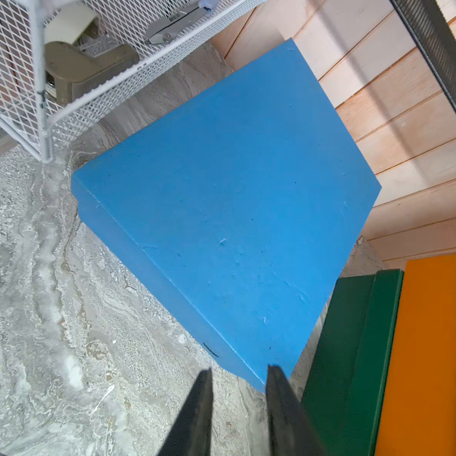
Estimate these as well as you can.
Input: Given the gripper's current pointing direction, how far ahead of the fingertips is the blue box near (230, 200), in cm? Digits only.
Output: 17.1
Input: How far must I translate sideways so my jaws align with the blue box near (230, 200), in cm? Digits only. Count left as positive.
Output: +1.0
Input: wrist cam: the blue box near (230, 200) above or below the jaws' center line, how far
[cm] Digits only. Count up as positive.
Output: +0.3
